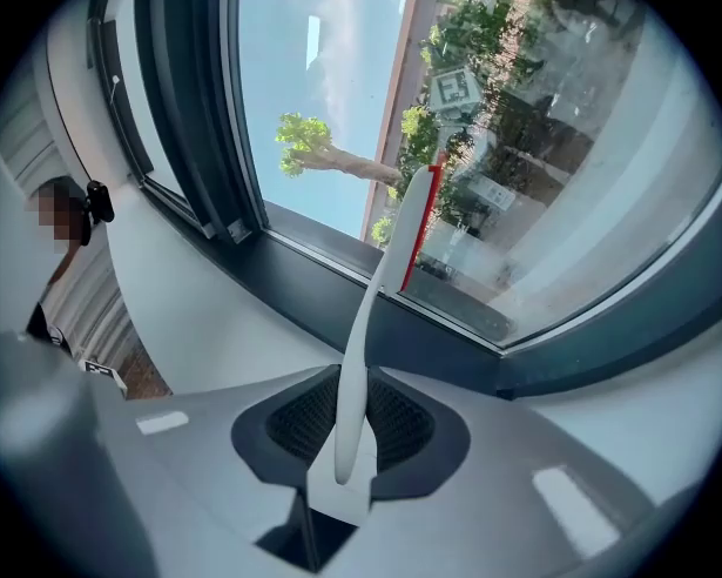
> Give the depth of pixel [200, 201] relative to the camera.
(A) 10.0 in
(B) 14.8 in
A
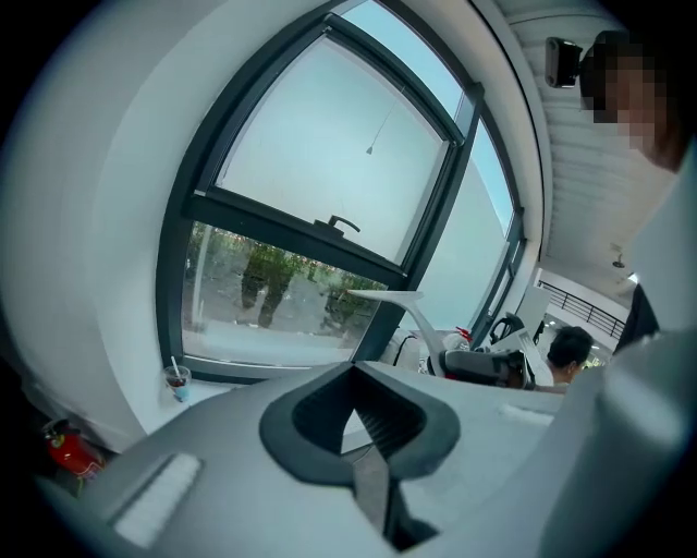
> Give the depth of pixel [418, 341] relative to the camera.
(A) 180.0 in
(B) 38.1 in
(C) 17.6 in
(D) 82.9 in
B
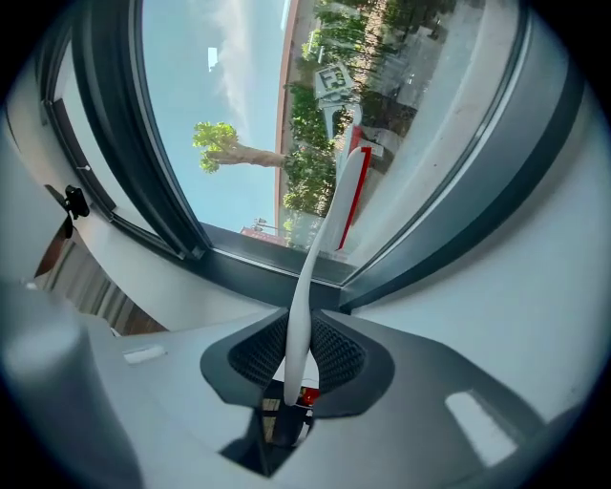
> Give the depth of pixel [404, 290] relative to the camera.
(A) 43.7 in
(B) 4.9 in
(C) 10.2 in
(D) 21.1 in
C
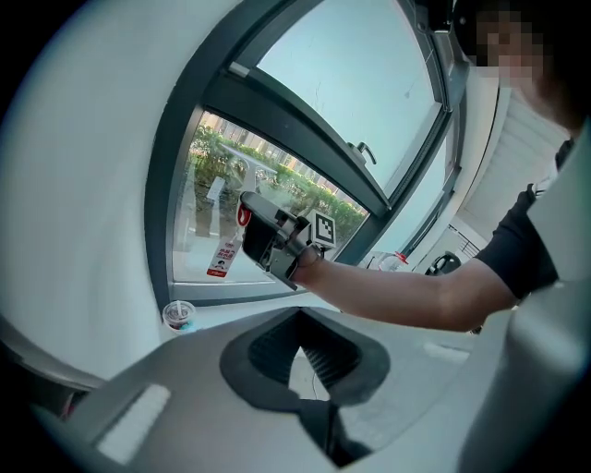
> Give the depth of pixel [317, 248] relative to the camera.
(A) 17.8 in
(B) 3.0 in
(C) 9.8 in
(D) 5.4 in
C
